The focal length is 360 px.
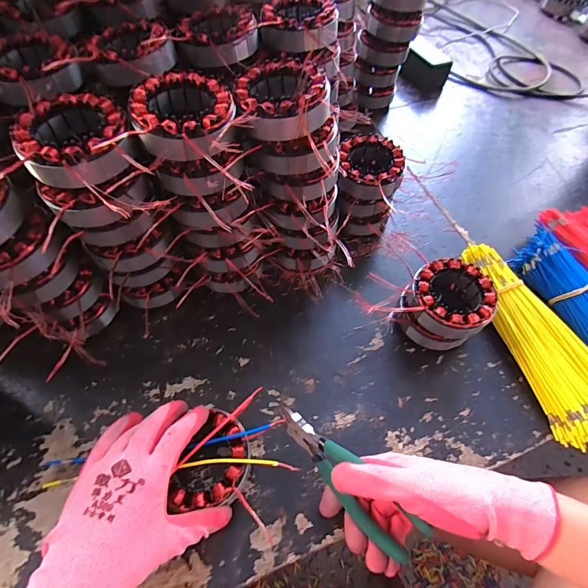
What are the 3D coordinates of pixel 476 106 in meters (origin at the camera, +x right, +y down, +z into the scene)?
(0.359, -0.368, 0.715)

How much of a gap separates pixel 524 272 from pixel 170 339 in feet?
1.495

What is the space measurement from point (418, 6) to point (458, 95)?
24.6cm

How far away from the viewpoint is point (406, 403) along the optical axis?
39.6 cm

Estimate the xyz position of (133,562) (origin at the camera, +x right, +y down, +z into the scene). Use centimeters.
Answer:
(-10.8, 18.0, 24.3)

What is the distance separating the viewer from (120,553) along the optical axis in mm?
240

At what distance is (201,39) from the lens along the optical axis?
37.8 centimetres

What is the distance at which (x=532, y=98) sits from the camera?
2.416 feet

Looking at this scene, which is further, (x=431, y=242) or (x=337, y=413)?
(x=431, y=242)

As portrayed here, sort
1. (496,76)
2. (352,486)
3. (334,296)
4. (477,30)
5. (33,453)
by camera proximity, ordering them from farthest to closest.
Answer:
(477,30) → (496,76) → (334,296) → (33,453) → (352,486)

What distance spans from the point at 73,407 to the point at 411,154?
23.86 inches

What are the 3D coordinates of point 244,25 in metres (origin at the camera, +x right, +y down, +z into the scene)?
(-0.053, -0.287, 0.389)

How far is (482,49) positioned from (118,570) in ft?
3.634

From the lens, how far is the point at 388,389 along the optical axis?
1.330 ft

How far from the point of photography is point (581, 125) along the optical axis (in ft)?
2.284

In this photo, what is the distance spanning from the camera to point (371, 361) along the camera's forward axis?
424 mm

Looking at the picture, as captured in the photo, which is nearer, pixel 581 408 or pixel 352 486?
pixel 352 486

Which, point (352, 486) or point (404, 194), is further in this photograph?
point (404, 194)

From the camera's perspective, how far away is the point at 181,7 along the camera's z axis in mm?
463

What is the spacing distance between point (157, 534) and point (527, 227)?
0.574 meters

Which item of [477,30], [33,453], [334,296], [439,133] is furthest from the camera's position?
[477,30]

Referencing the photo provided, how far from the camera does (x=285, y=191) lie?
384 millimetres

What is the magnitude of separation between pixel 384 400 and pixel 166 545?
0.243 metres
